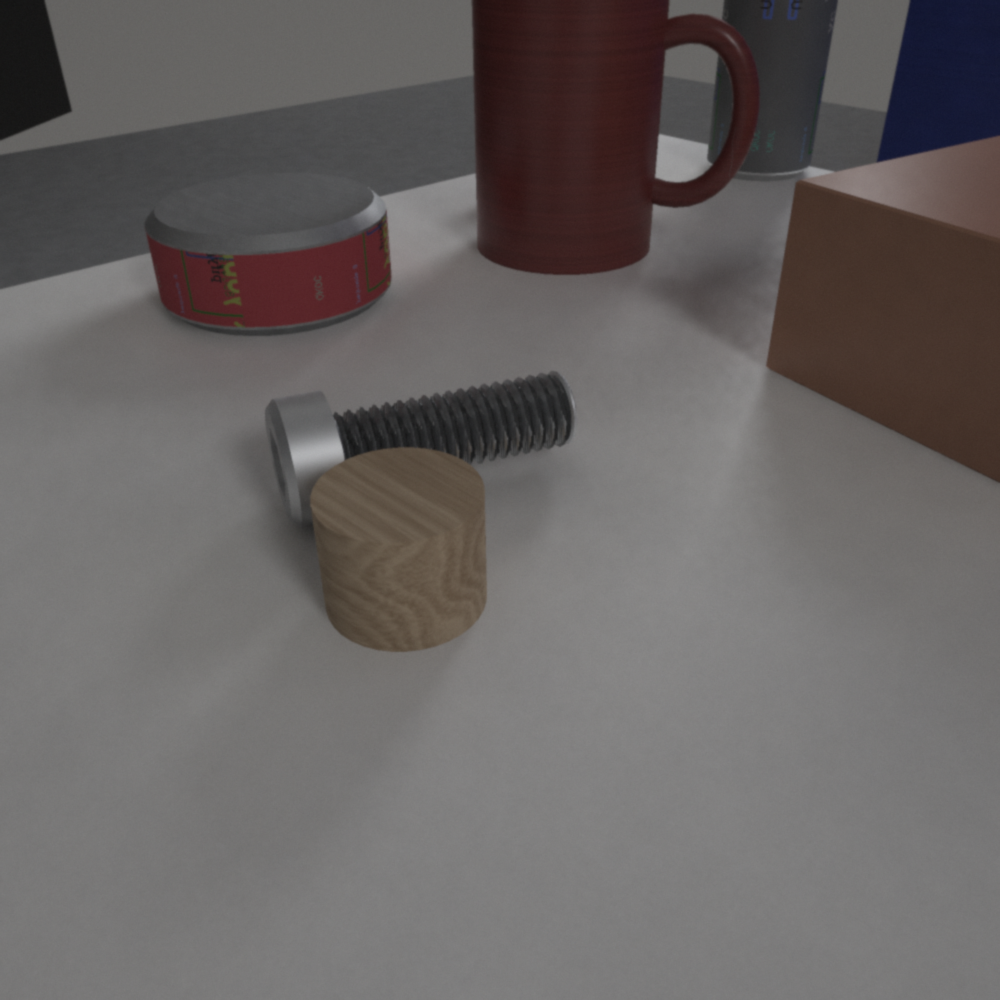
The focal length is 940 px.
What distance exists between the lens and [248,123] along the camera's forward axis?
15.209 ft

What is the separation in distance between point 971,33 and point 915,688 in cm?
70.7

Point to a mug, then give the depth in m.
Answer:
(587, 128), 0.340 m

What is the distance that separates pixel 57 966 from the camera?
0.451ft

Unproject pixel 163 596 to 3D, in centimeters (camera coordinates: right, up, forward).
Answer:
(-7.4, -2.1, 20.8)

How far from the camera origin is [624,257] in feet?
1.229

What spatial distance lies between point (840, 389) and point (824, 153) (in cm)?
423.9

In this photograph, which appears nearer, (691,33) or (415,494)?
(415,494)

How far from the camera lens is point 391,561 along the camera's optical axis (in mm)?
179

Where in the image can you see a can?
[270,252]

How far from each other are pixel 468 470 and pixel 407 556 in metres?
0.028

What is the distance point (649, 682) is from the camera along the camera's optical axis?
0.184 m

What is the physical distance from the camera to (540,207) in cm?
35.8

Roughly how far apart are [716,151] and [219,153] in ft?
13.528

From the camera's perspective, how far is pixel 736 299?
34.8 cm

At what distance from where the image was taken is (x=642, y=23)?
0.329m

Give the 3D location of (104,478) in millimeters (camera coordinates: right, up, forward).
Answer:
(-104, 6, 249)

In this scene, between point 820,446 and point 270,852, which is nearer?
point 270,852

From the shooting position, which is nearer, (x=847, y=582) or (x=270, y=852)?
(x=270, y=852)
